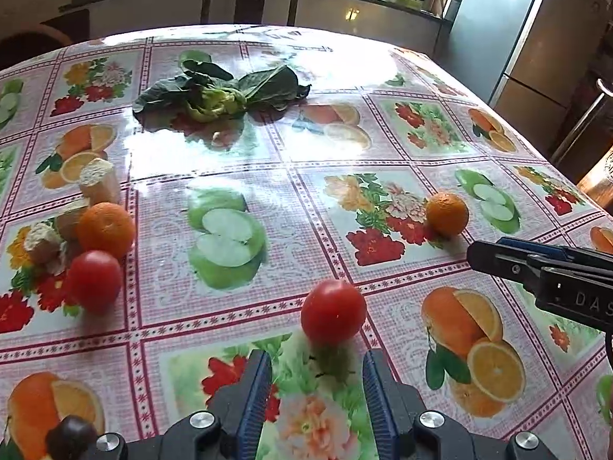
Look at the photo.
> Check this for me: is the red tomato near (333, 312) narrower than 2 centimetres?
[a] No
[b] Yes
a
> Horizontally in the photo, is the path from the dark round fruit near (67, 441) to the red tomato near (333, 312) to the right or to the left?
[a] right
[b] left
a
> The dark round fruit near (67, 441) remains still. In the picture, must the red tomato near (333, 312) travel down or up to get to it?
[a] up
[b] down
b
